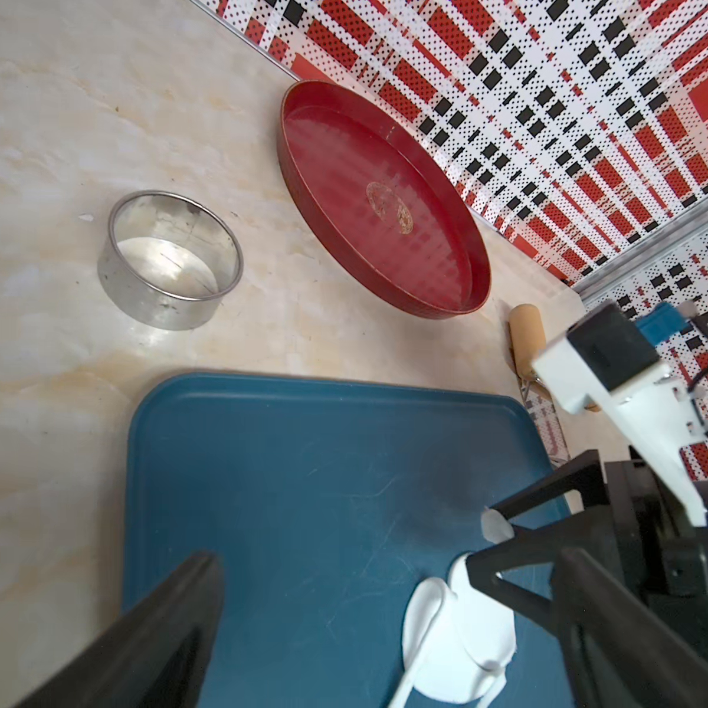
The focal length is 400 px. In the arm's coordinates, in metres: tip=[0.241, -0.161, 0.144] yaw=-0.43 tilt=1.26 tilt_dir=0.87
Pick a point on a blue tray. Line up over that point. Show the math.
Blue tray: at (335, 482)
Where the gripper would land: (195, 631)
Gap right in the picture ≈ 0.062 m
Gap up in the picture ≈ 0.076 m
Picture right, in the arm's axes = (cos(yaw), sin(yaw)) = (cos(-0.43), sin(-0.43)) = (0.909, -0.417)
Picture up, in the arm's axes = (-sin(yaw), cos(yaw)) = (0.417, 0.909)
Move = gap right * picture right + gap up * picture up = 0.062 * (0.909, -0.417) + 0.076 * (0.417, 0.909) = (0.088, 0.043) m
Goal = tip + move = (0.241, -0.161) + (0.088, 0.043) = (0.329, -0.118) m
Distance to move = sqrt(0.088^2 + 0.043^2) = 0.098 m
Lined up to begin with (within 0.02 m)? 0.098 >= 0.02, so no
